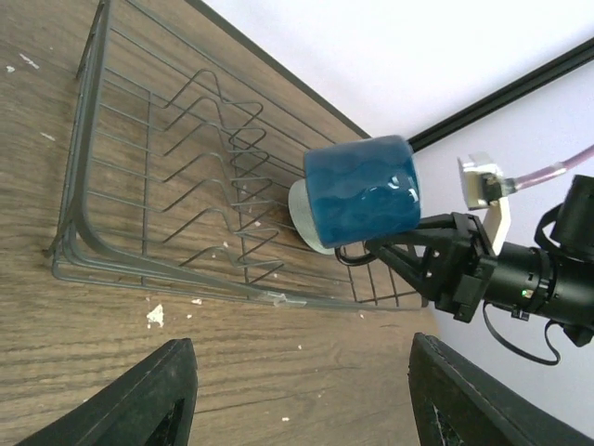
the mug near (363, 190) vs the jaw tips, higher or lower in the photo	higher
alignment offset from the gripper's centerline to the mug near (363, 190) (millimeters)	47 to the right; 21 down
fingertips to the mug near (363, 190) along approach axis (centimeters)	19.5
